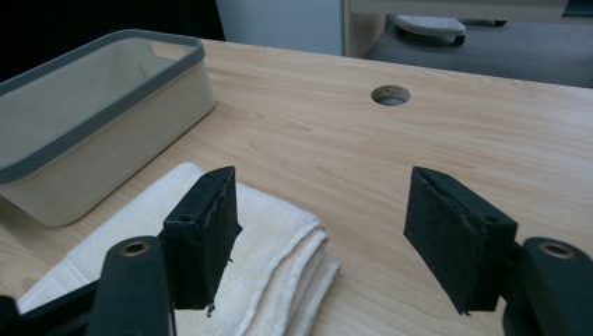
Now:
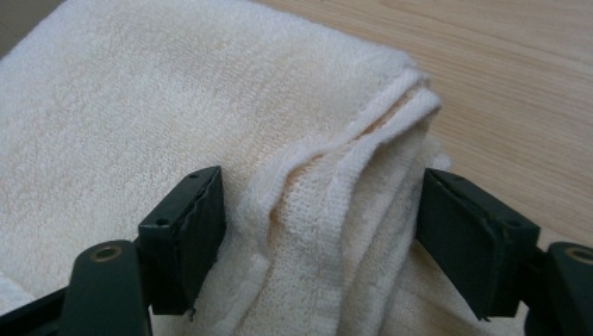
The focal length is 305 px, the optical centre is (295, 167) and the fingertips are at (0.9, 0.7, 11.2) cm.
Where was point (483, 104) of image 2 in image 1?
[363, 230]
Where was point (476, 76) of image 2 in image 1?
[361, 214]
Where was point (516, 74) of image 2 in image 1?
[380, 213]
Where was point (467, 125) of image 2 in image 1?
[354, 241]
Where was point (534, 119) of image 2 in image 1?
[386, 238]
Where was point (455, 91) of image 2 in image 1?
[350, 223]
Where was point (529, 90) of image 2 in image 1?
[385, 222]
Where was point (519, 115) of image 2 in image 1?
[379, 236]
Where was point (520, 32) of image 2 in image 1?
[385, 189]
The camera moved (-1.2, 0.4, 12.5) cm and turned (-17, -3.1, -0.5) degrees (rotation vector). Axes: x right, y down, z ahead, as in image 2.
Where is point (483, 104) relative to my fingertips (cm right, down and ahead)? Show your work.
In image 1: (363, 230)
Lens distortion: small
With the camera's turn undone = (363, 230) rotated by (17, 3.1, 0.5) degrees = (379, 139)
Parallax in x = 379 - 483 = -104 px
Pixels from centre = 379 - 295 = 84 px
Depth = (focal length * move right - pixels from centre * move ahead) / parallax = (305 * (-1.2) - 84 * 12.5) / (-104) = (-366 - 1050) / (-104) = -1416 / (-104) = 13.6 cm
Right of the camera = (x - centre x) * depth / focal length = (483 - 295) * 13.6 / 305 = 8.4 cm
Down from the camera = (y - centre y) * depth / focal length = (104 - 167) * 13.6 / 305 = -2.8 cm
Offset = (right, down, depth) - fingertips = (8.4, -2.8, 13.6) - (0.9, 0.7, 11.2) = (7.5, -3.5, 2.4) cm
Between the fingers? no
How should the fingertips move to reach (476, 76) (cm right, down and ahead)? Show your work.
In image 1: (361, 214)
Lens distortion: small
With the camera's turn undone = (361, 214) rotated by (17, 3.1, 0.5) degrees = (378, 123)
Parallax in x = 378 - 476 = -98 px
Pixels from centre = 378 - 295 = 83 px
Depth = (focal length * move right - pixels from centre * move ahead) / parallax = (305 * (-1.2) - 83 * 12.5) / (-98) = (-366 - 1037.5) / (-98) = -1403.5 / (-98) = 14.3 cm
Right of the camera = (x - centre x) * depth / focal length = (476 - 295) * 14.3 / 305 = 8.5 cm
Down from the camera = (y - centre y) * depth / focal length = (76 - 167) * 14.3 / 305 = -4.3 cm
Offset = (right, down, depth) - fingertips = (8.5, -4.3, 14.3) - (0.9, 0.7, 11.2) = (7.6, -5.0, 3.1) cm
Between the fingers? no
